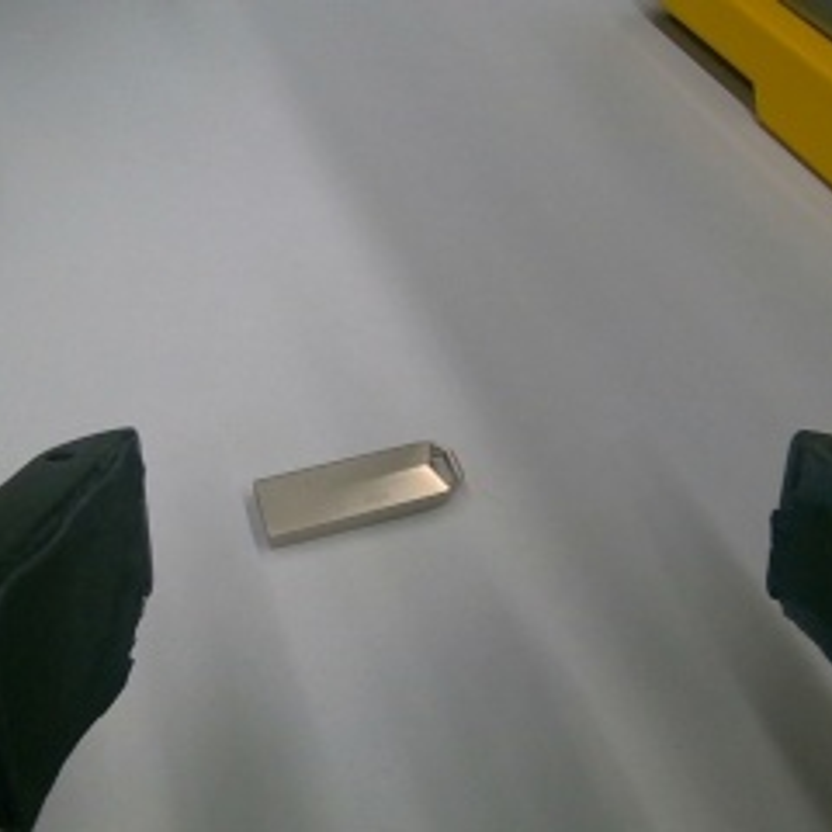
the little metal stick overall length ... 40 mm
depth to the little metal stick ... 142 mm
